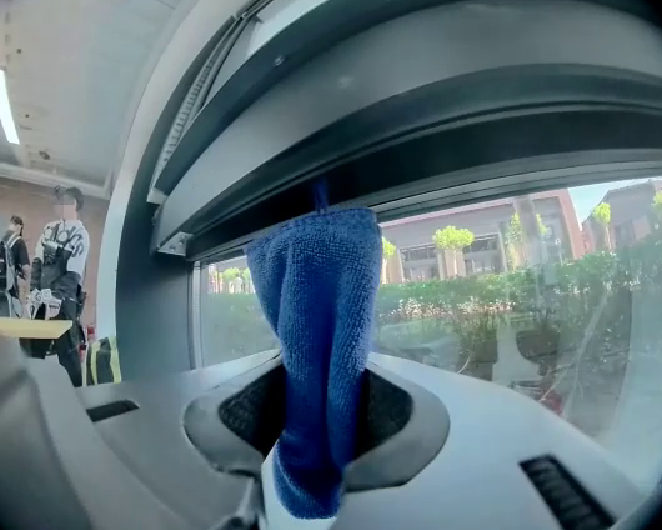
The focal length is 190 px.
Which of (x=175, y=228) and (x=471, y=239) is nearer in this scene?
(x=471, y=239)

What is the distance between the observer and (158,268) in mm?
215

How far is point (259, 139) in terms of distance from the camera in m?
0.085

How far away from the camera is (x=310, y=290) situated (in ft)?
0.248

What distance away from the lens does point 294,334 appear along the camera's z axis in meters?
0.075

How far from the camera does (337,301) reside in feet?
0.241

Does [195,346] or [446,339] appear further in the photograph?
[195,346]

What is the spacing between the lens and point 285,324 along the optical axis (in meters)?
0.077

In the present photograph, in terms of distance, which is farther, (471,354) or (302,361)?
(471,354)

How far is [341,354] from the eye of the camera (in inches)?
2.72

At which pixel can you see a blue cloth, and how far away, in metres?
(316, 345), 0.073 metres

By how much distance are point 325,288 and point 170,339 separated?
0.972ft

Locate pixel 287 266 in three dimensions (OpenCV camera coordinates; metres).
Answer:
(-0.019, 0.001, 0.081)

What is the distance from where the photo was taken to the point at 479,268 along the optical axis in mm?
117

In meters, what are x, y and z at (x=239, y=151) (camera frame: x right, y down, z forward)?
(-0.054, -0.068, 0.094)

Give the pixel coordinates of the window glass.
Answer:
(518, 301)

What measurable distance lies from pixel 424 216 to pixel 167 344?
0.357 m

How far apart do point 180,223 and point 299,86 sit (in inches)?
5.80
